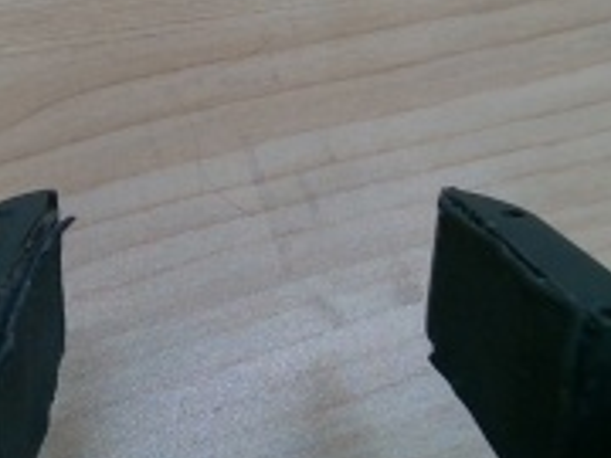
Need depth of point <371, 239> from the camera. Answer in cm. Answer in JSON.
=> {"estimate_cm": 14.9}
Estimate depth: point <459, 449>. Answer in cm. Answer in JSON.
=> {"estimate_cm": 13.4}
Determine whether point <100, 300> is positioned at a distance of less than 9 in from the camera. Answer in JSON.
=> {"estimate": true}
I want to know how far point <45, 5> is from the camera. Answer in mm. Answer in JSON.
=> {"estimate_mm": 160}
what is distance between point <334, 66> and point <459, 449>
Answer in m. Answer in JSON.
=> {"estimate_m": 0.083}
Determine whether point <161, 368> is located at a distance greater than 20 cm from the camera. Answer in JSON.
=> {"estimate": false}
